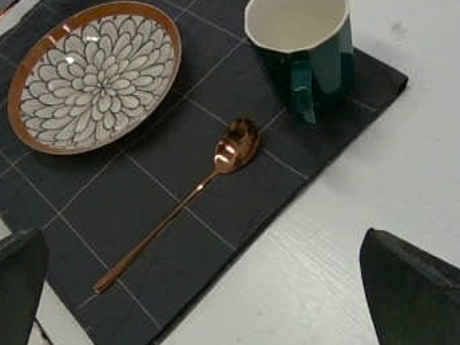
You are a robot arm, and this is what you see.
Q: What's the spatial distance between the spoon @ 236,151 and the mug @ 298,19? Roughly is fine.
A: 126 millimeters
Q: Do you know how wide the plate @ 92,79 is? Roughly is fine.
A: 204 millimeters
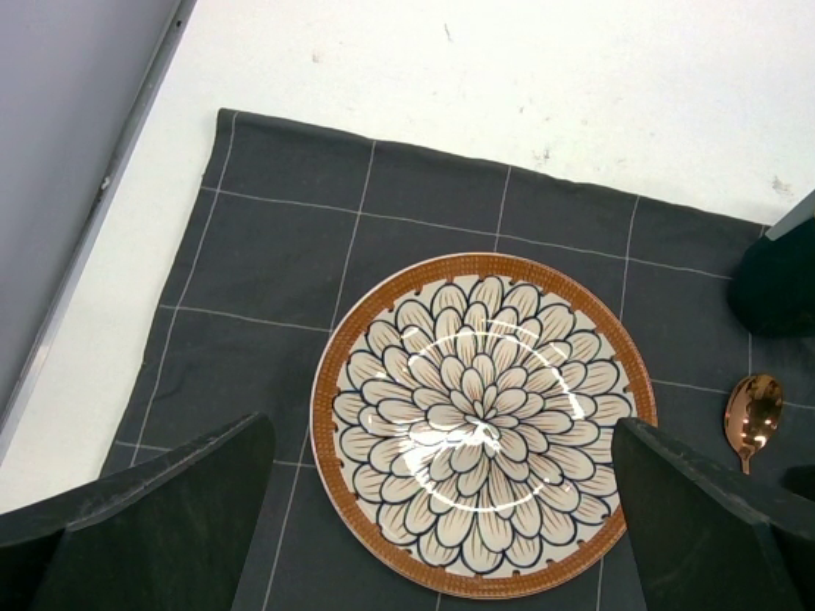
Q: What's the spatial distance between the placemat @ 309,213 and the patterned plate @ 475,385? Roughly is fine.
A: 165 millimeters
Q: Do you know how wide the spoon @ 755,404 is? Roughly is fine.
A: 32 millimeters
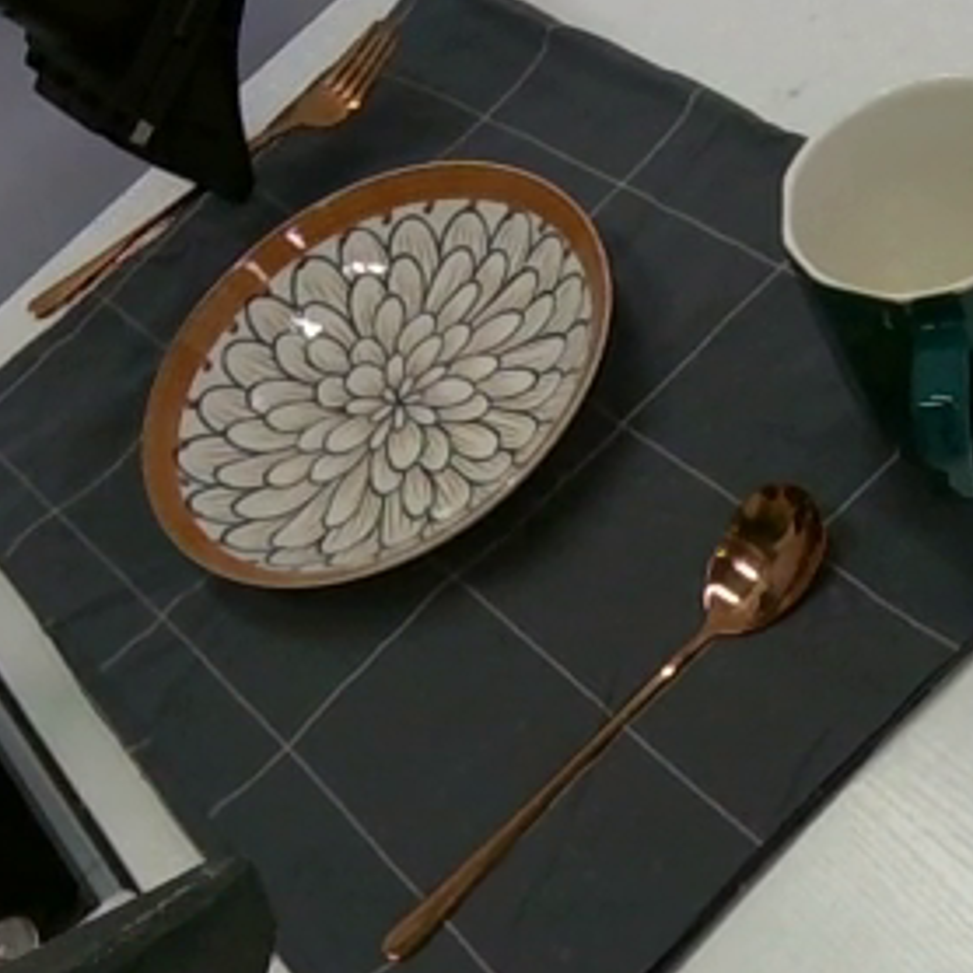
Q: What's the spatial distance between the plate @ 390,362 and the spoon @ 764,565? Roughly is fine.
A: 213 millimeters
